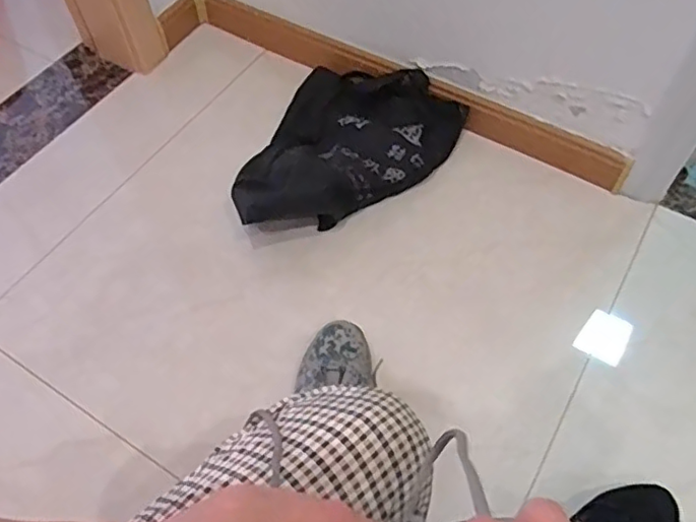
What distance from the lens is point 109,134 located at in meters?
1.129

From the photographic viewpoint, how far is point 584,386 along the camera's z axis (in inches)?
32.87

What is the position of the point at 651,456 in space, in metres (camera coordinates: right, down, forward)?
(0.392, 0.253, 0.777)

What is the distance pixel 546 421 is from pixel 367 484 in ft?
1.633

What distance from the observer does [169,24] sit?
126.7cm

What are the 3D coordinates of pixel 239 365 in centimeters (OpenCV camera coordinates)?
(-16.1, 15.4, 88.8)

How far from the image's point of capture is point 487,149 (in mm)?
1059

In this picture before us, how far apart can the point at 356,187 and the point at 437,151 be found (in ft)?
0.583

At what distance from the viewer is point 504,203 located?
1.007m

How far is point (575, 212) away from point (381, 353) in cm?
41.5

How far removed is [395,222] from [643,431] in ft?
1.539

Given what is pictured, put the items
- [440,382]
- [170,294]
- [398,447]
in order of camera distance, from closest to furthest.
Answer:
[398,447] < [440,382] < [170,294]

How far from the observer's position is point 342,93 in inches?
42.70

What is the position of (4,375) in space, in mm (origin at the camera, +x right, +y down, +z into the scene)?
(-508, 169, 889)

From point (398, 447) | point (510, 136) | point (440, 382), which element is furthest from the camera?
point (510, 136)

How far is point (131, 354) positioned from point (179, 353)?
0.238 feet

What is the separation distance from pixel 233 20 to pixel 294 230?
0.542 metres

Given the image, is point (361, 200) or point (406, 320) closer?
point (406, 320)

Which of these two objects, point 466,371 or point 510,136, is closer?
point 466,371

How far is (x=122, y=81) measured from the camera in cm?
120.7

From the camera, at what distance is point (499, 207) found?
1003 mm

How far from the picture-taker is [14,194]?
1053 mm

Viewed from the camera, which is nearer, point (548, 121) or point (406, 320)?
point (406, 320)
